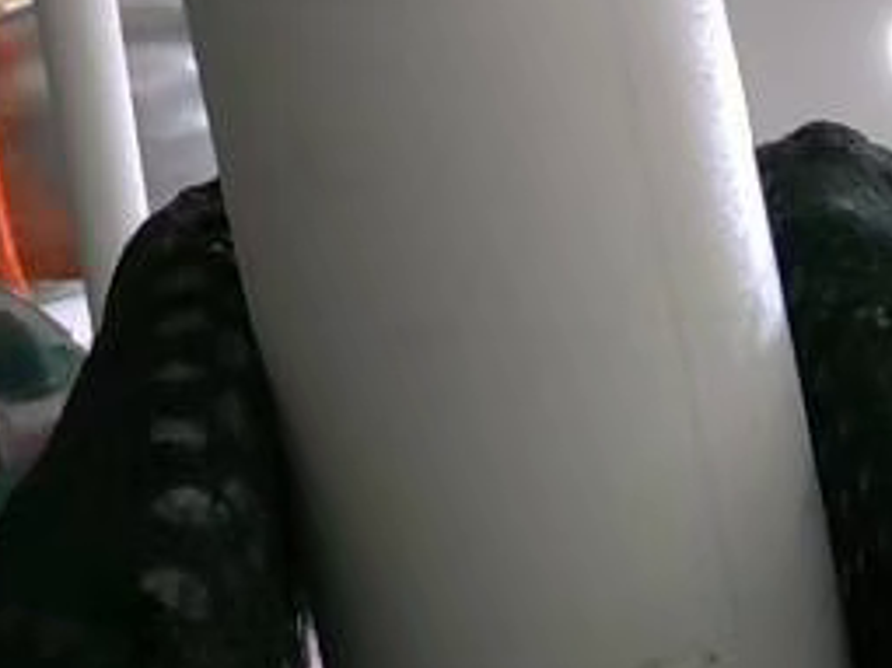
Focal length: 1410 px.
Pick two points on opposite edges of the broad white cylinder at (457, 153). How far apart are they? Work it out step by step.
Actual size ~ 2.7 cm
Opposite edges: (232, 200), (739, 96)
Size in the image = sqrt((739 - 232)**2 + (200 - 96)**2) = 518 px
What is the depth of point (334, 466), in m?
0.07
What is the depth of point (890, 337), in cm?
6.8
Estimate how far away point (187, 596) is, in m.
0.06
